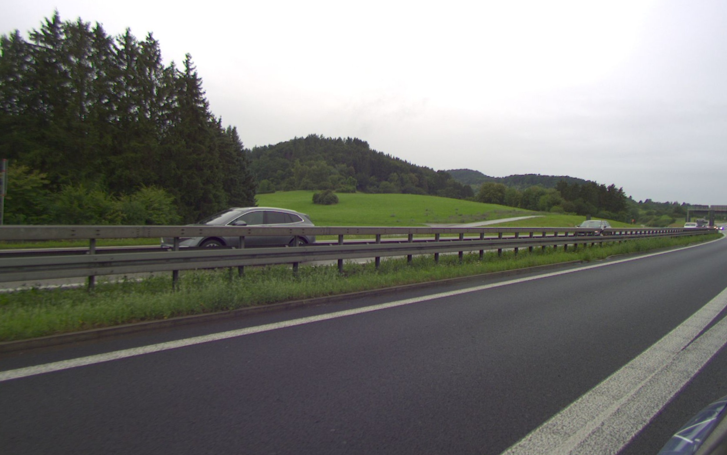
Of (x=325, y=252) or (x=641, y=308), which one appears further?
(x=325, y=252)

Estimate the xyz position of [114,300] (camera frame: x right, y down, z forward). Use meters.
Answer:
(-3.76, 1.06, 6.33)

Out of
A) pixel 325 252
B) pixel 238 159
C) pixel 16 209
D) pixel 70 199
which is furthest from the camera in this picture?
pixel 238 159

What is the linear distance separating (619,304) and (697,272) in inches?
326

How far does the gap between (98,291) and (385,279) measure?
5800 mm

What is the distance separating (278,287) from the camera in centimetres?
789

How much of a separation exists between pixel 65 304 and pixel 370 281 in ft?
18.6

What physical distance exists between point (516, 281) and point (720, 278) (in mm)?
6015

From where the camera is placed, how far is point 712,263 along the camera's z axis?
17772 millimetres

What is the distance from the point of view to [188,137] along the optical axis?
45533 millimetres

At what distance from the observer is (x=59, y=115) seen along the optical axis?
4048 cm

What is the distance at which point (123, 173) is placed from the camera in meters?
39.1

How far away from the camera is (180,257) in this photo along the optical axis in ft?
23.8

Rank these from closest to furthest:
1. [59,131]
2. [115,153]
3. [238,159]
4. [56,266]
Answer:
[56,266] < [59,131] < [115,153] < [238,159]

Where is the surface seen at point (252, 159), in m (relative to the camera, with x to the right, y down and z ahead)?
(-20.14, -11.86, 77.06)

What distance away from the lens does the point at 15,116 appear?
38.9m

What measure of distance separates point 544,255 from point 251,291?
12649 millimetres

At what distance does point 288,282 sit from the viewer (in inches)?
328

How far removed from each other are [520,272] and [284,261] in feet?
28.0

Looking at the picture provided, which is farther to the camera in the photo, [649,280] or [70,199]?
[70,199]

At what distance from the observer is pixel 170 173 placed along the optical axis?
43.1 metres

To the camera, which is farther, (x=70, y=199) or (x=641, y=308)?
(x=70, y=199)

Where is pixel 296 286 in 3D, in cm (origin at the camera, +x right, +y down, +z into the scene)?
(-129, 109, 828)
